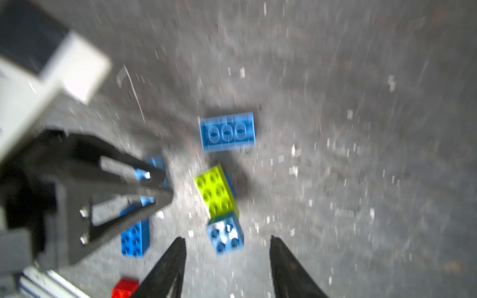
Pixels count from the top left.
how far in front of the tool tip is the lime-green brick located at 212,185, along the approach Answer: 93 mm or so.
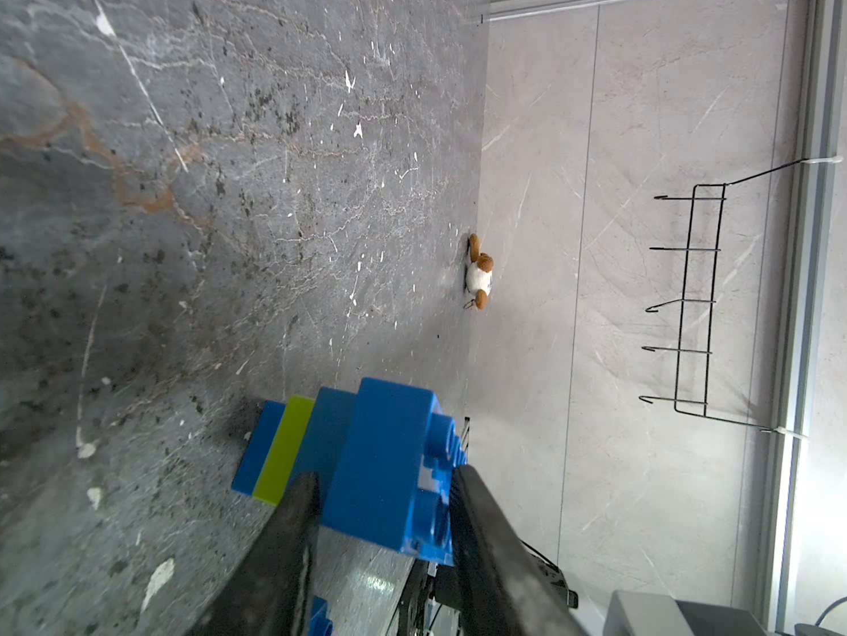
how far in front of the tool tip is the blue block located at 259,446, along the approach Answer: 38 mm or so.
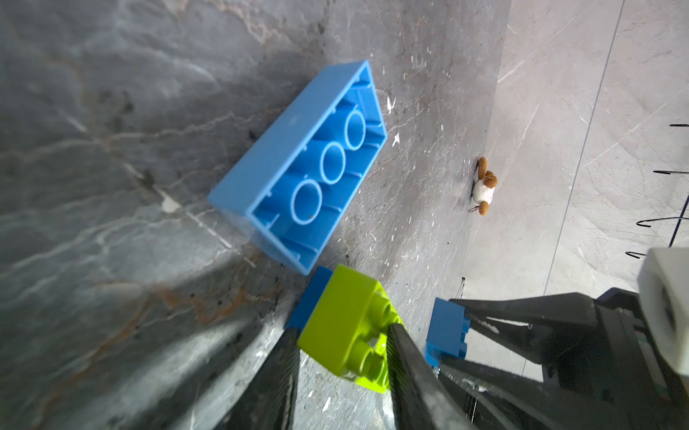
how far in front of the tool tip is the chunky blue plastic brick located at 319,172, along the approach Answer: 8 mm or so.
